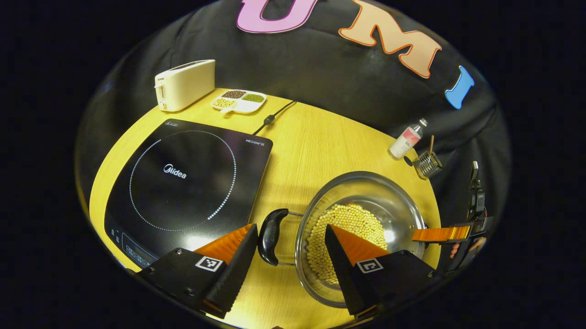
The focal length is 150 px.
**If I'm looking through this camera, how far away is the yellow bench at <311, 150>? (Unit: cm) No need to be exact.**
Around 33cm.

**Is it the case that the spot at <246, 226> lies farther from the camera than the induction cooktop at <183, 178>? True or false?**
False.

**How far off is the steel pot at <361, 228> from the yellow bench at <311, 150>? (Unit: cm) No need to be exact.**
Around 21cm.

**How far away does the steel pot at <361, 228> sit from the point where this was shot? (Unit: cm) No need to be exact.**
Around 21cm.

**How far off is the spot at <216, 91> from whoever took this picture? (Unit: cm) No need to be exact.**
Around 42cm.

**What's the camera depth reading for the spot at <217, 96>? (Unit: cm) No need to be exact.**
Around 40cm.

